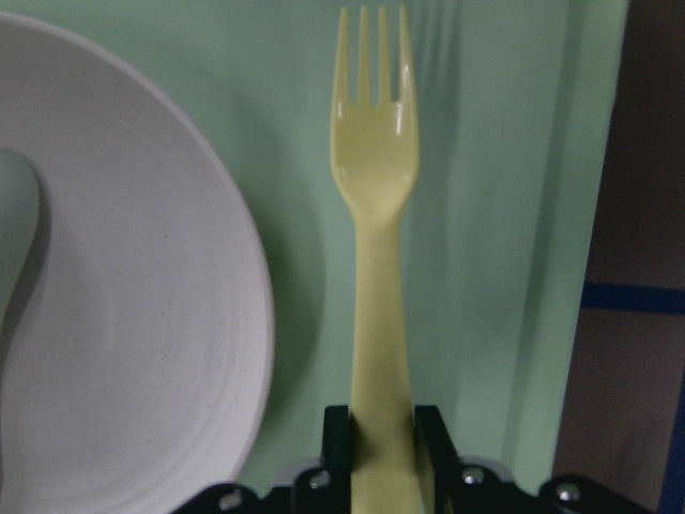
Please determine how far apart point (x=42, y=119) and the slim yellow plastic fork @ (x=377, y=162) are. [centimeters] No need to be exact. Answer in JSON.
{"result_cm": 12}
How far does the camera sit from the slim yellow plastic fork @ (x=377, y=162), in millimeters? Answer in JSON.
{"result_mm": 169}
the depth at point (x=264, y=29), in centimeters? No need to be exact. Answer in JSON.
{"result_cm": 17}
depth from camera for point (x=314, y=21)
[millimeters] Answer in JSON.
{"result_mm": 173}
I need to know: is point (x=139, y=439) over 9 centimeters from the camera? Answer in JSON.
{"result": true}
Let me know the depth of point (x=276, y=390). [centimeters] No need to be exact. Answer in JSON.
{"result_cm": 19}
